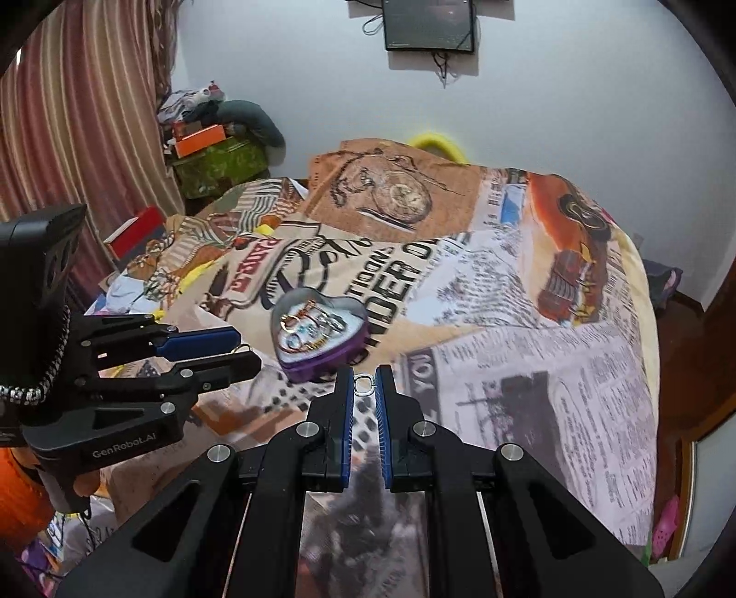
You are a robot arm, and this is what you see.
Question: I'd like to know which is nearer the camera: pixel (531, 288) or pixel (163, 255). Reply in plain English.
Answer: Pixel (531, 288) is nearer.

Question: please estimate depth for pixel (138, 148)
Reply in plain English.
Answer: Its depth is about 1126 mm.

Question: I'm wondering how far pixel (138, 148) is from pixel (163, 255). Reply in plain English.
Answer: Roughly 1105 mm in a straight line.

